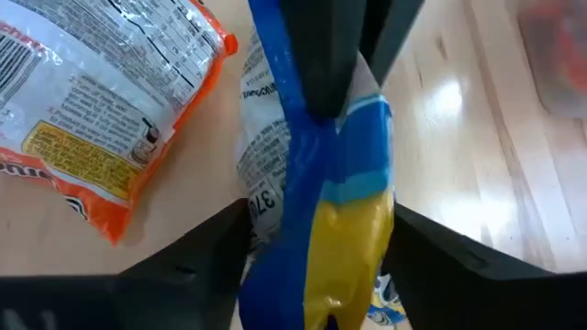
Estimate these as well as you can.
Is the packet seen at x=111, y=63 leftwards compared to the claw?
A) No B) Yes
B)
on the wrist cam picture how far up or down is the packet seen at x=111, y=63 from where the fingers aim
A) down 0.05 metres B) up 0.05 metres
B)
